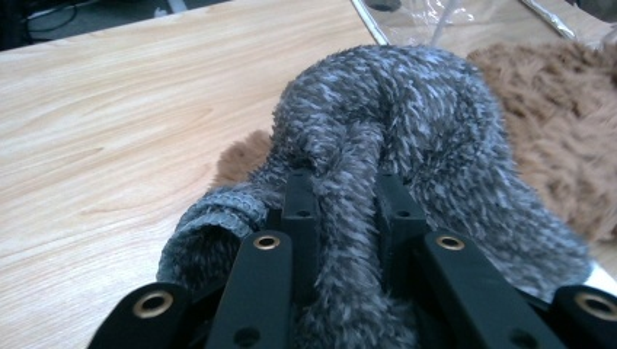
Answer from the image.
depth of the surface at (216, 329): 2 in.
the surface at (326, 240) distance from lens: 3 in.
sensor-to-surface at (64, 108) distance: 11 in.
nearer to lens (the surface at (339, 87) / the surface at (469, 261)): The surface at (469, 261).
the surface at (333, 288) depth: 3 in.
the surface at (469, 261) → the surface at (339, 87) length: 3 in.
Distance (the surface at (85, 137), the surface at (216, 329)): 12 in.
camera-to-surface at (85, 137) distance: 11 in.
